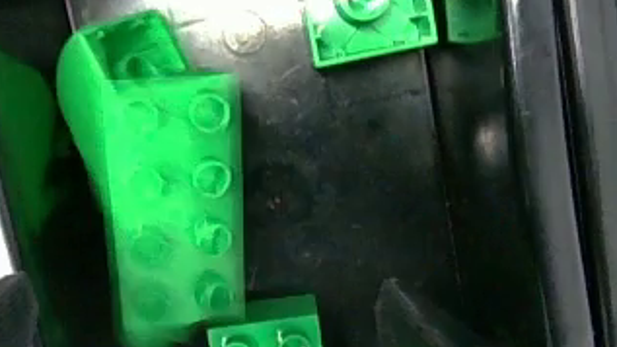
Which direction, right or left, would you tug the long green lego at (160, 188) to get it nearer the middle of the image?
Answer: right
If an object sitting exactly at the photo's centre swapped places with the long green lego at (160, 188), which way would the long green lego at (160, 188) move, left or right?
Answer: right
